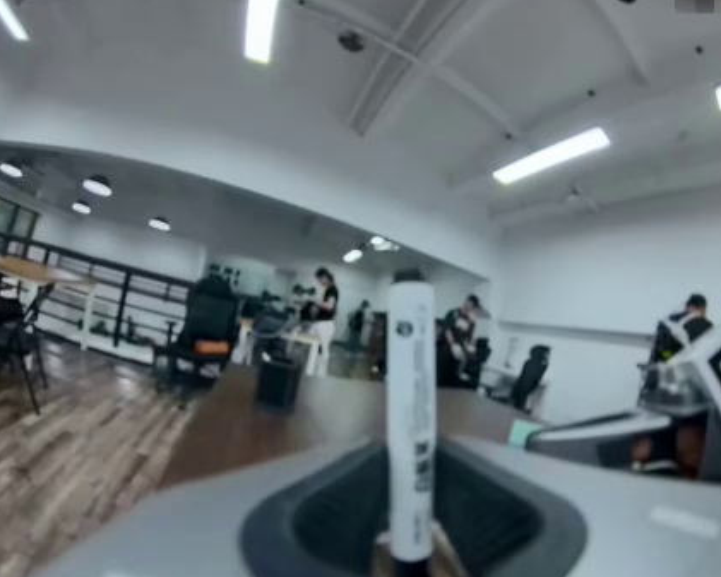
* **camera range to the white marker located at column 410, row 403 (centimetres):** 9
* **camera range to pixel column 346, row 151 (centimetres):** 311
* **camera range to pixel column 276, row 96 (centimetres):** 282
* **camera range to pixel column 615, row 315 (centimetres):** 202
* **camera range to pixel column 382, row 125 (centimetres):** 291
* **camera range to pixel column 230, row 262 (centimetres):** 615
